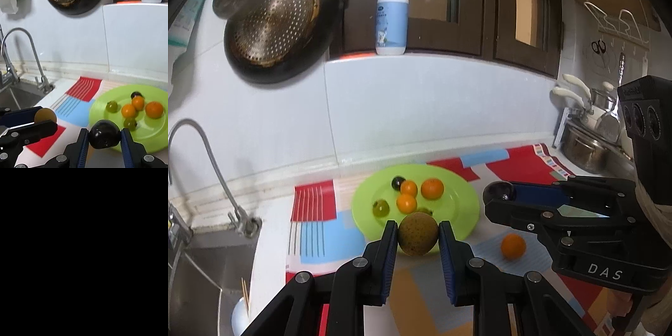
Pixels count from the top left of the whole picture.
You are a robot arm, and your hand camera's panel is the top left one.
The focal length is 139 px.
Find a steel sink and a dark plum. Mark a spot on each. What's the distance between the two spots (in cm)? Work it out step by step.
Steel sink: at (12, 95), depth ≈ 52.1 cm
Dark plum: at (104, 137), depth ≈ 11.4 cm
Offset across the image ≈ 41.1 cm
Depth offset = 52.1 - 11.4 = 40.7 cm
Total distance = sqrt(offset across the image^2 + depth offset^2) = sqrt(41.1^2 + 40.7^2) = 57.8 cm
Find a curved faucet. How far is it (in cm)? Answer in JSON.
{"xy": [33, 47], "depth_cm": 39.7}
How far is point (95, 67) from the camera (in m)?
0.459
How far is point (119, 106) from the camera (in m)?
0.352
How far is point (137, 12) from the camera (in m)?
0.295
